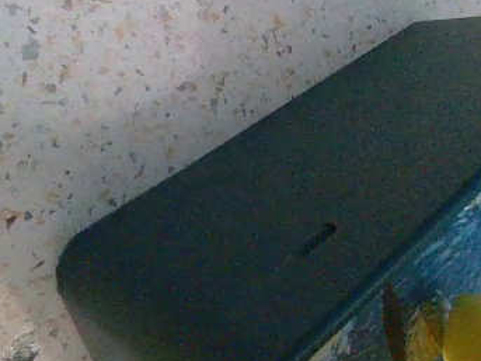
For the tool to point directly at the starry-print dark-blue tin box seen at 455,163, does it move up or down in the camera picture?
Go up to aim at the starry-print dark-blue tin box seen at 455,163.
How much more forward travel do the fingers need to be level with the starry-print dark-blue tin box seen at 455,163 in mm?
Estimated 21 mm.
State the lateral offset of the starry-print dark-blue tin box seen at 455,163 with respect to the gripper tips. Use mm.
Roughly 50 mm right.
